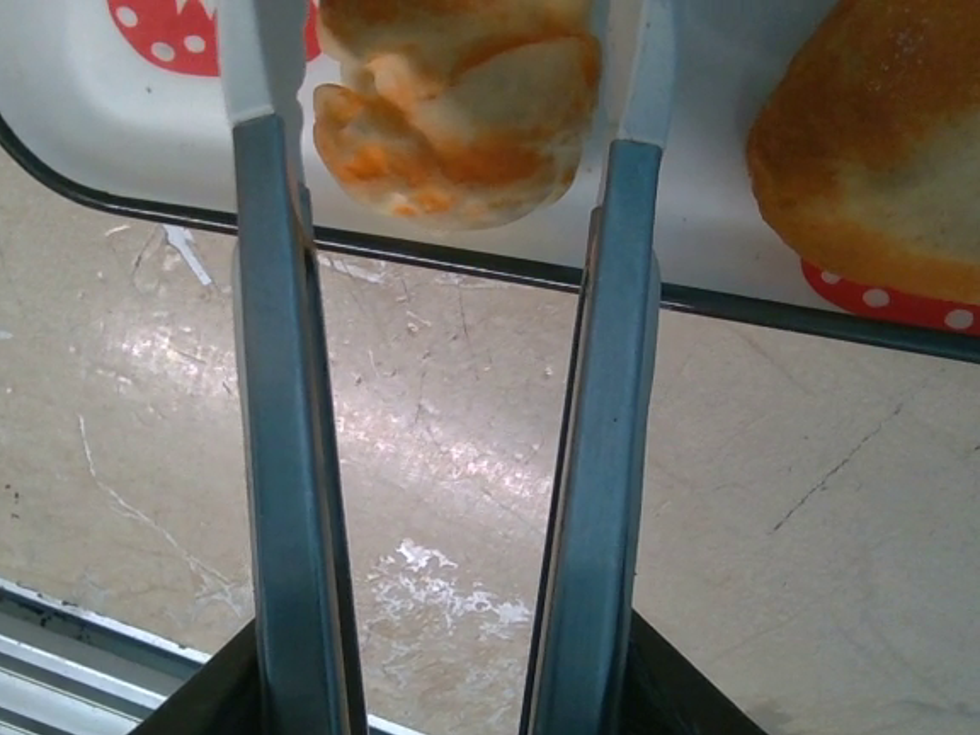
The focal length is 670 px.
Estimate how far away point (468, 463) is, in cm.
21.1
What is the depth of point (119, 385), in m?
0.217
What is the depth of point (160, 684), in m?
0.264
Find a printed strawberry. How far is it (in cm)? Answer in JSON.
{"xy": [868, 301], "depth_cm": 16.8}
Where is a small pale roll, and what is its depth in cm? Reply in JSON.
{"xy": [453, 126], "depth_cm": 13.2}
